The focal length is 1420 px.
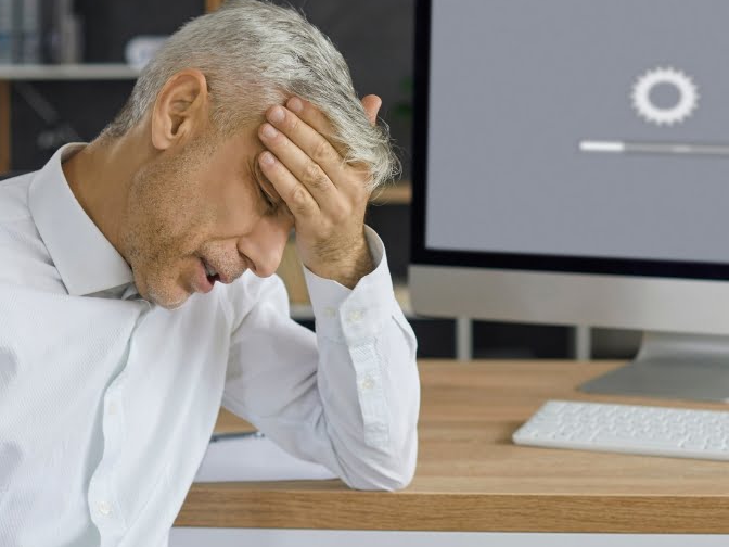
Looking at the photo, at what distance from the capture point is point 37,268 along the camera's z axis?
1.09 meters

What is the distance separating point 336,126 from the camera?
107 cm

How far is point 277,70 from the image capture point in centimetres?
106

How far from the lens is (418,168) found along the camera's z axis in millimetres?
1648

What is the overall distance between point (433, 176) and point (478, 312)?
0.54ft

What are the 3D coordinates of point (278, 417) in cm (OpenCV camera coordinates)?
(-8, 13, 130)

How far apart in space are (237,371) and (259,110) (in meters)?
0.33

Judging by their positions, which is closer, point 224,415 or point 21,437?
point 21,437

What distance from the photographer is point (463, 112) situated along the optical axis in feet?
5.34

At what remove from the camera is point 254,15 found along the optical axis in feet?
3.54

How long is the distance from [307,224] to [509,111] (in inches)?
22.6

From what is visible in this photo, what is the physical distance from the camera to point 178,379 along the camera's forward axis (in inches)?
47.2

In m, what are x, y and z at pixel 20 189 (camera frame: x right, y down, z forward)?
(-0.27, -0.06, 1.13)

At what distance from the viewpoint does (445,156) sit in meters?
1.64

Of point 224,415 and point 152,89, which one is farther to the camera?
point 224,415

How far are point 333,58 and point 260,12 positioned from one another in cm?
6

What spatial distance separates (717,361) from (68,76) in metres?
3.79

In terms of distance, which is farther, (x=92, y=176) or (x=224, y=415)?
(x=224, y=415)

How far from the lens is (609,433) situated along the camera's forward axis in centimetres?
135

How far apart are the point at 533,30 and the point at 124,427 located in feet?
2.38

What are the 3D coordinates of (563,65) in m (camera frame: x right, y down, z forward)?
(0.23, -0.24, 1.60)
